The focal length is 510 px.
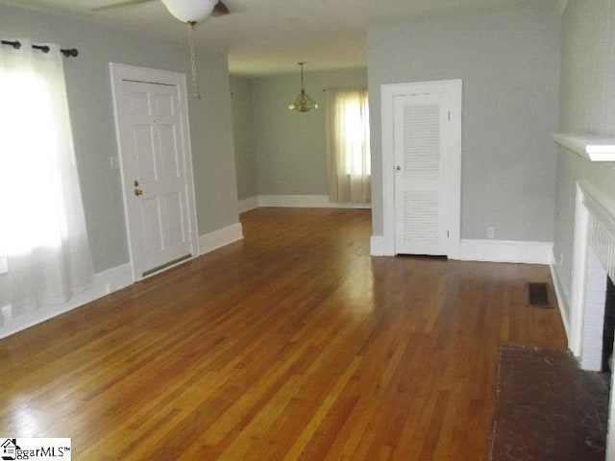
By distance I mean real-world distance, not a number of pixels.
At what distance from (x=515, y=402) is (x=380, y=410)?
692 mm

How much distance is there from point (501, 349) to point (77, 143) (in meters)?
3.84

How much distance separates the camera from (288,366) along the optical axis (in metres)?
3.14

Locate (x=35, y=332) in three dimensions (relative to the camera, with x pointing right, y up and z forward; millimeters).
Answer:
(-2104, -790, 3922)

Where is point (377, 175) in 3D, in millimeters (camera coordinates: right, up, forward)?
(773, 613, 5637)

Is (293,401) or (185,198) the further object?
(185,198)

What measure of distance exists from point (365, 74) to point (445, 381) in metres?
7.13

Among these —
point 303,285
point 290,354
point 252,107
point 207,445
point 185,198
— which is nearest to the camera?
point 207,445

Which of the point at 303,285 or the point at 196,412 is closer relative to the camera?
the point at 196,412

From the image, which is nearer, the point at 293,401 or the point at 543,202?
the point at 293,401

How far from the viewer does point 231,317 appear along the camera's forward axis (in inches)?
160

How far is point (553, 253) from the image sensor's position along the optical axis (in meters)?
4.98

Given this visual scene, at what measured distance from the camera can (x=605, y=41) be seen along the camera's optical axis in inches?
92.4

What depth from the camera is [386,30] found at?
5.34 m

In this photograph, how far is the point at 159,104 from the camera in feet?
18.2

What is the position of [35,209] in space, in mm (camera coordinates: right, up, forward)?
(-2128, 161, 3967)

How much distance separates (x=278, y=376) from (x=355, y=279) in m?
2.08

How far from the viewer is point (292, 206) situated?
10.0 m

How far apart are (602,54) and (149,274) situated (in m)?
4.50

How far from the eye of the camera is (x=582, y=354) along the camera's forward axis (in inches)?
115

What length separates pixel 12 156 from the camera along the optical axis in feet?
12.5

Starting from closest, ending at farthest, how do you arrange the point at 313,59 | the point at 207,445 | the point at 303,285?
the point at 207,445
the point at 303,285
the point at 313,59

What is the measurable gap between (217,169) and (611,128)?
16.9 feet
